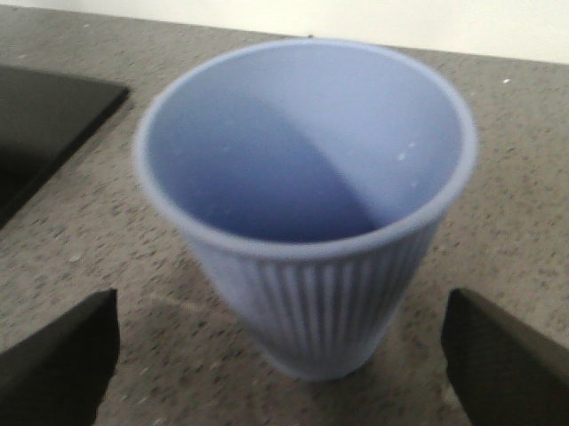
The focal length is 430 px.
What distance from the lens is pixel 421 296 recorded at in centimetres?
19.3

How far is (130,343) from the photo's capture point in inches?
7.43

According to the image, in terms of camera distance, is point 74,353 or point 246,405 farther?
point 246,405

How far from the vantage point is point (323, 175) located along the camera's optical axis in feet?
0.514

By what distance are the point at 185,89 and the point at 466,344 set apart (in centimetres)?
9.8

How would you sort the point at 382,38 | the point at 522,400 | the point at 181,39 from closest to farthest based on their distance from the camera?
1. the point at 522,400
2. the point at 382,38
3. the point at 181,39

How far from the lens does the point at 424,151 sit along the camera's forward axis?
121mm

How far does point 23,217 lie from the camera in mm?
243

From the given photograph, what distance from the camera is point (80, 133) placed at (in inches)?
10.92

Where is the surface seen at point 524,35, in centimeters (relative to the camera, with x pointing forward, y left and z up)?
(29.5, -15.8, 11.3)

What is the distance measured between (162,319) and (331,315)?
0.364 feet

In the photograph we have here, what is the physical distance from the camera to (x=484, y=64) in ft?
1.003

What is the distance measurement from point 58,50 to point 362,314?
1.196ft

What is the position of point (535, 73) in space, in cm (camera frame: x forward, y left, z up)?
(29.5, -16.6, 8.8)

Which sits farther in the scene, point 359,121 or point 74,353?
point 359,121

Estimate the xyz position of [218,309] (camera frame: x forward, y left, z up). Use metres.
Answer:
(0.196, 0.031, -0.048)

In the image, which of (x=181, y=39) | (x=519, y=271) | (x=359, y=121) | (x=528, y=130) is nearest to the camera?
(x=359, y=121)

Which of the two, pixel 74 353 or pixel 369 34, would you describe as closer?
pixel 74 353

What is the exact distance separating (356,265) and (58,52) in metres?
0.369

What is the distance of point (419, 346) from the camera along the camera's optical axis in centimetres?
17.9

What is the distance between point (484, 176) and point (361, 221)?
0.114 m

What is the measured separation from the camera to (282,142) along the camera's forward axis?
14.9 centimetres

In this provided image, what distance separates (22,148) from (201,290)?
0.160 m
